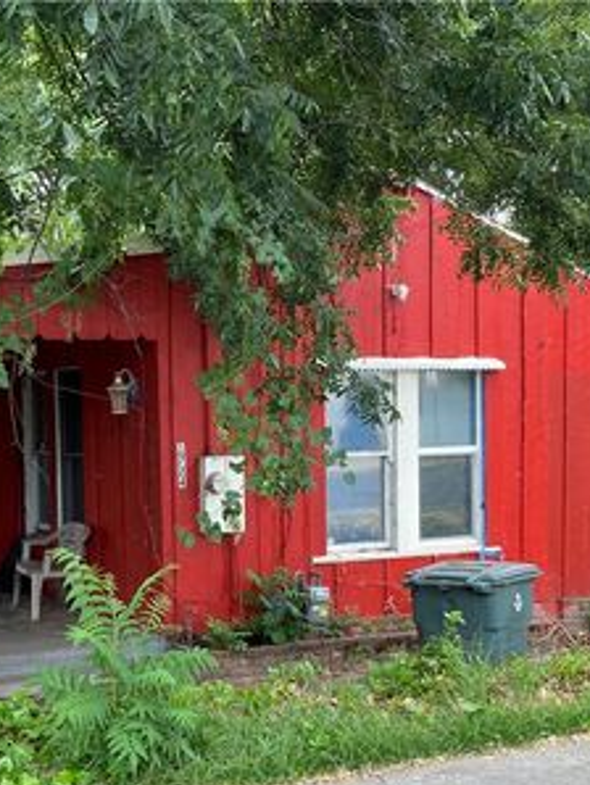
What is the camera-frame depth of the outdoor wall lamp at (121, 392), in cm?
966.4
